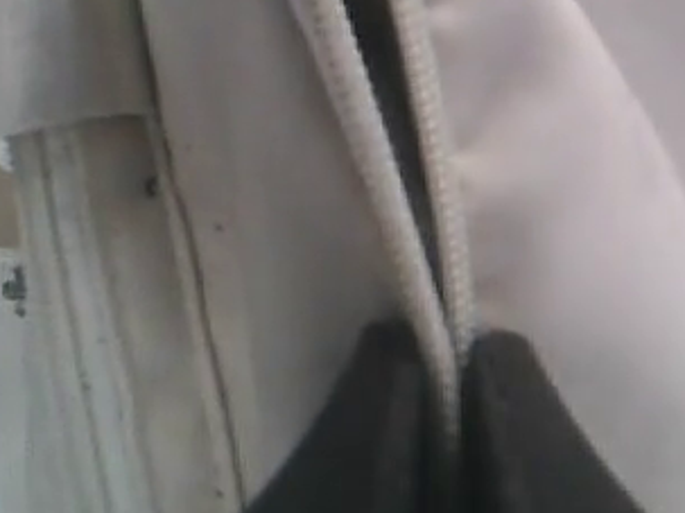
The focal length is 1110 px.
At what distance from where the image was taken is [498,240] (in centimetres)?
12.3

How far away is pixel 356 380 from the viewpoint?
0.105 m

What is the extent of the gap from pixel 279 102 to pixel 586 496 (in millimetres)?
53

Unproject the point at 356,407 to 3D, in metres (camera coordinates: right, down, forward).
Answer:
(0.001, 0.013, 0.100)

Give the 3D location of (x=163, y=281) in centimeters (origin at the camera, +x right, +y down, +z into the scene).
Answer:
(-2.2, 0.3, 14.1)

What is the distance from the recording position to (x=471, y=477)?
0.101 meters

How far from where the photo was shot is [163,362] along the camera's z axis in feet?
0.464

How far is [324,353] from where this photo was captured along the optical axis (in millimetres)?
120

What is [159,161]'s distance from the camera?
0.460ft

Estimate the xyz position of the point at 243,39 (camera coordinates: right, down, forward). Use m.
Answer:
(-0.011, -0.023, 0.120)

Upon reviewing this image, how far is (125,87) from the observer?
14.1 centimetres

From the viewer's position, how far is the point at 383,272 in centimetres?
11.2

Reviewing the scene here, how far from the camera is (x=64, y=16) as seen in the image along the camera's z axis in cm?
14.5
